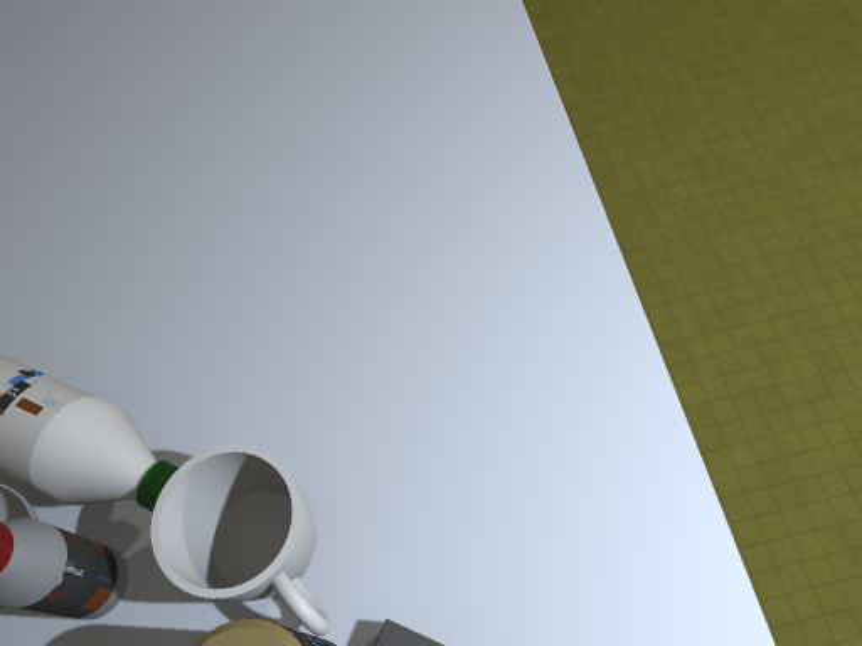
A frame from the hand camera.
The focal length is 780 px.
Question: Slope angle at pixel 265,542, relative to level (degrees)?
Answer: 0

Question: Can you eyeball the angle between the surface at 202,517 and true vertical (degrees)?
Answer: 8

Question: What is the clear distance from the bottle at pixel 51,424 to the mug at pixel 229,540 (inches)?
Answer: 0.6

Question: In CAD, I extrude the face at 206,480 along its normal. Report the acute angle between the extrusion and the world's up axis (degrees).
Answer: 85

